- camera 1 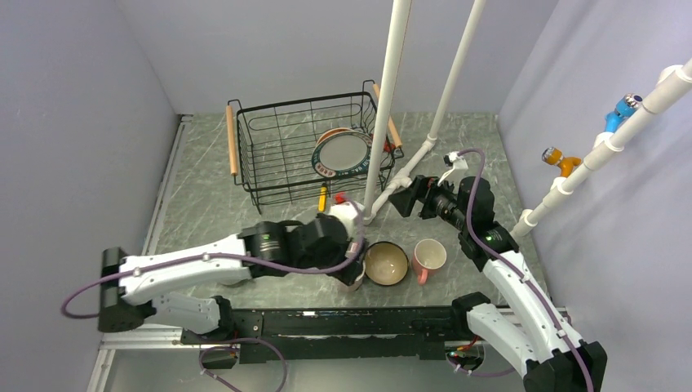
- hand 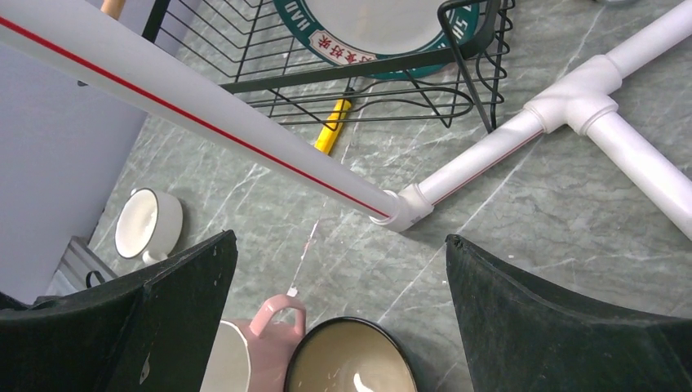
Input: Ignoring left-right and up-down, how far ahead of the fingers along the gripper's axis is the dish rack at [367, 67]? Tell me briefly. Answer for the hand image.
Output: 5.8 inches forward.
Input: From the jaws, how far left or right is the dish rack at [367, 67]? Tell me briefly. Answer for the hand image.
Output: Close to 0.6 inches right.
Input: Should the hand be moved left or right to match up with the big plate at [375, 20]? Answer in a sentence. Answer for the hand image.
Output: I'm going with right.
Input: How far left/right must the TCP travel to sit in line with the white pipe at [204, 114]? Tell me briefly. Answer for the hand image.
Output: Approximately 2.3 inches left.
